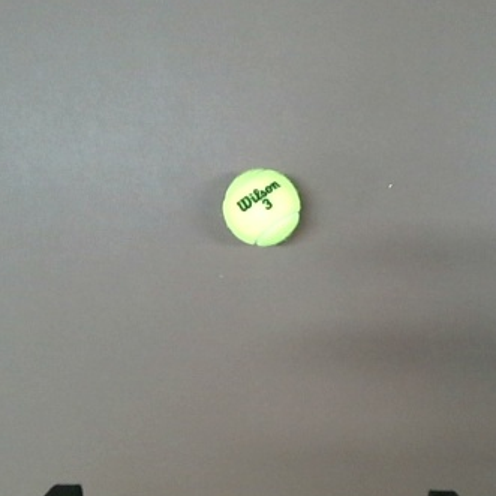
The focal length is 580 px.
Does the tennis ball near (262, 203) fit in 10 cm of space side to side? (yes/no) Answer: Yes.
Along the viewing direction, how far away is the tennis ball near (262, 203) in cm? Answer: 49.7
